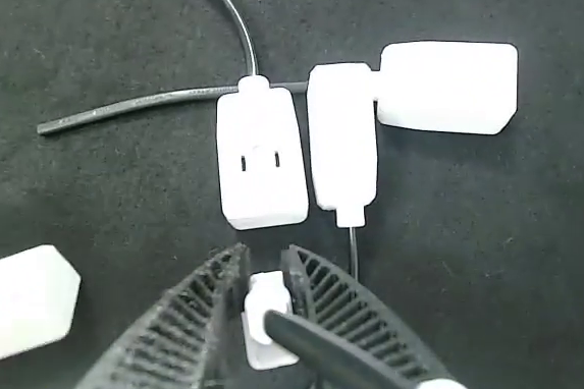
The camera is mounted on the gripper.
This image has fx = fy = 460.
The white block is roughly 2.3 cm across.
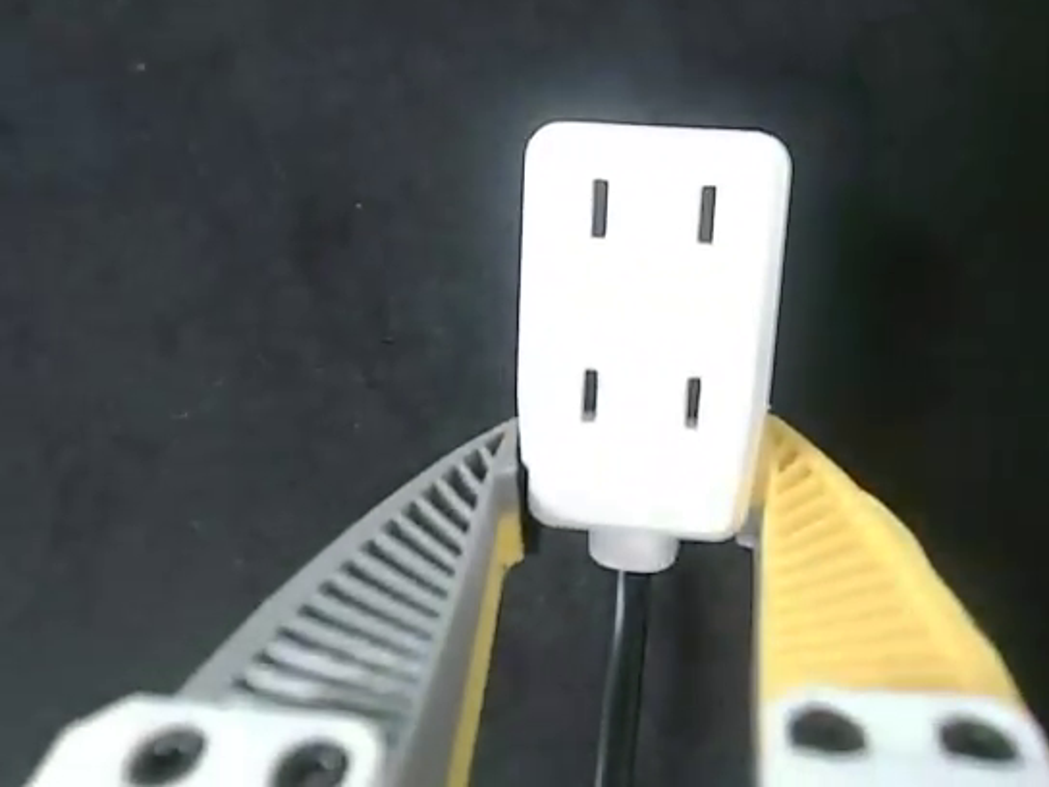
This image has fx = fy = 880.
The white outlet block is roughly 3.0 cm across.
